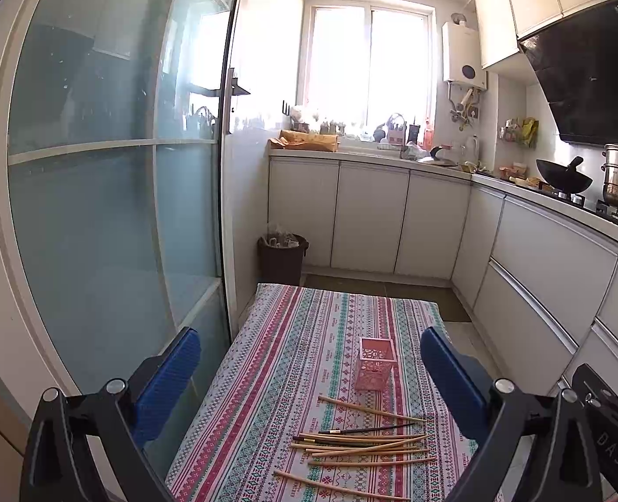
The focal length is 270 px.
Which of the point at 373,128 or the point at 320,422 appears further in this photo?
the point at 373,128

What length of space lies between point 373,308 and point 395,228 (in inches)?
32.21

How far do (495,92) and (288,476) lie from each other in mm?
2257

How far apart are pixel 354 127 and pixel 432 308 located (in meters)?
1.583

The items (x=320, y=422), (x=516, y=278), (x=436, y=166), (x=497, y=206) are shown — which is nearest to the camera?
(x=320, y=422)

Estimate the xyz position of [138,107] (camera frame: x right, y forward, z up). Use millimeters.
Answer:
(-242, 286, 205)

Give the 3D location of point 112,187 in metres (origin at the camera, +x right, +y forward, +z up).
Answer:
(-0.255, 0.275, 0.084)

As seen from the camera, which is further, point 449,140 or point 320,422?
point 449,140

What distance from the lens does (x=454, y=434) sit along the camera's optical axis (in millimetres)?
399

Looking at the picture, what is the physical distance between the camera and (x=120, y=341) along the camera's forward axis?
12.04 inches

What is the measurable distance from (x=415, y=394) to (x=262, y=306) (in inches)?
20.23

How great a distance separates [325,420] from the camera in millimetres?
459

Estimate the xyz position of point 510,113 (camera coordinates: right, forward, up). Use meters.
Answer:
(1.419, 1.321, 0.986)

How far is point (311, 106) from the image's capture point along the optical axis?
195.8cm

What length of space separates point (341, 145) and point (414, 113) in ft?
2.208

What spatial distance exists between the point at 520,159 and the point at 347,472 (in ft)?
6.761

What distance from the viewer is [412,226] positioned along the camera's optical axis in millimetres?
1512

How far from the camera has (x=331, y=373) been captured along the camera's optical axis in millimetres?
582

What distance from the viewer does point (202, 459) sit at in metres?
0.337

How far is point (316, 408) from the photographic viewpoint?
0.486m

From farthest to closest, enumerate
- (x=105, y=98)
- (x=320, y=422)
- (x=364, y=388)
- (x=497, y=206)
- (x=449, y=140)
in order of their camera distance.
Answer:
(x=449, y=140) > (x=497, y=206) > (x=364, y=388) > (x=320, y=422) > (x=105, y=98)

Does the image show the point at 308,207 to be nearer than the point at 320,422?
No

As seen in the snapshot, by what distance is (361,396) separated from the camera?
1.706ft
